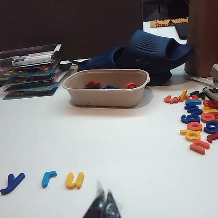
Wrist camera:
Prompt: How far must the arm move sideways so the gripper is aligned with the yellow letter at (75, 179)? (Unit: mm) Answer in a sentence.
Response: To line the gripper up with the yellow letter at (75, 179), it needs to move 63 mm left.

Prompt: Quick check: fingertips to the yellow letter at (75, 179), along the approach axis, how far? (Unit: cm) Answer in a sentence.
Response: The axial distance from the jaws to the yellow letter at (75, 179) is 14.2 cm.

